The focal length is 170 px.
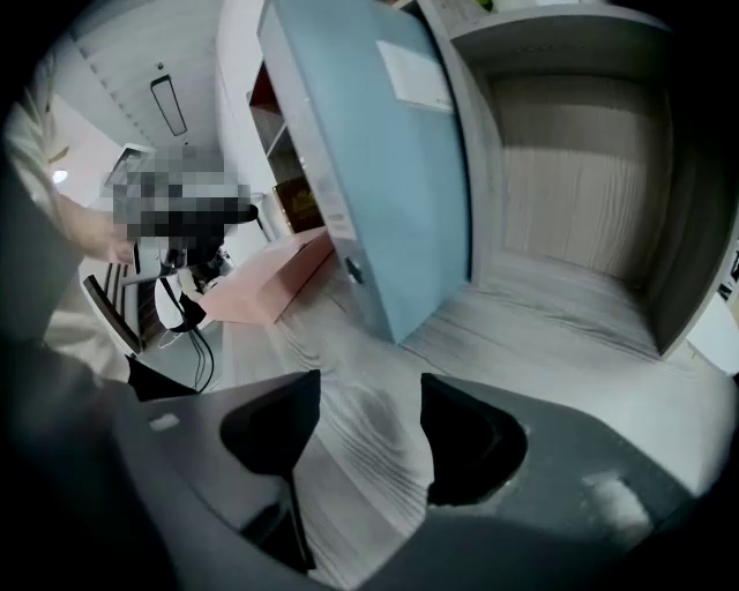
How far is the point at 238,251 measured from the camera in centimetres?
100.7

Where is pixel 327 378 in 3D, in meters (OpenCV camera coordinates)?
(-0.043, 0.088, 0.161)

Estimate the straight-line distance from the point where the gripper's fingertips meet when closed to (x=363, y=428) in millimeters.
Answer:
57

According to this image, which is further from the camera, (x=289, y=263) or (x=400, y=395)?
(x=289, y=263)

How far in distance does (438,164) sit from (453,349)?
0.165 m

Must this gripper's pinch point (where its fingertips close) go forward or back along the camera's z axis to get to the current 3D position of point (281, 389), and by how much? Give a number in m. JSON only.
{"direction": "back", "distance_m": 0.043}

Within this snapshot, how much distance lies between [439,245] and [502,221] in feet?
0.547

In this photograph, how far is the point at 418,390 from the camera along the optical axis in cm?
13.0

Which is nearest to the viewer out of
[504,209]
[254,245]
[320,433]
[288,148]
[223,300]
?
[320,433]

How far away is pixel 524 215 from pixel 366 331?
0.956ft

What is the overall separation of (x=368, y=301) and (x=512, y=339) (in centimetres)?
14.2

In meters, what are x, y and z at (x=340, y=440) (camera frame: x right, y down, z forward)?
(-0.024, 0.118, 0.111)

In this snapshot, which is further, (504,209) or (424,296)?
(504,209)

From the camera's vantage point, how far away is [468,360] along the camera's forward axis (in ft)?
0.449

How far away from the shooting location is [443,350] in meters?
0.153

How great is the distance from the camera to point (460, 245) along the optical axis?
17.5 centimetres

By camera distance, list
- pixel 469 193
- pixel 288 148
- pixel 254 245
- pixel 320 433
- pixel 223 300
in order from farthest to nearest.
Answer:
pixel 254 245
pixel 288 148
pixel 223 300
pixel 469 193
pixel 320 433

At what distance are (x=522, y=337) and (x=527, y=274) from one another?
4.53 inches

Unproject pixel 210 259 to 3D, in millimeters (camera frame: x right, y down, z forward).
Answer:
(-218, -42, 187)

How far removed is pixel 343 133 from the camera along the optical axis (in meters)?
0.081

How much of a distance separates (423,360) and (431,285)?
0.239ft

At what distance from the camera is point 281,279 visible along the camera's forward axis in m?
0.278

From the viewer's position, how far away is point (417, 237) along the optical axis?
136mm

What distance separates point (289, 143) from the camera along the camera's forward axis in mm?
410

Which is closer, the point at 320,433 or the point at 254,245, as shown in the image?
the point at 320,433

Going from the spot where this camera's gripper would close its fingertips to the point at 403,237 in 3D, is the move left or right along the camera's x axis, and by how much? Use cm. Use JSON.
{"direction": "right", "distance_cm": 3.2}

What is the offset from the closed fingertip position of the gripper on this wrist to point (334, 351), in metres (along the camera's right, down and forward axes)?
(-0.033, 0.015, 0.080)
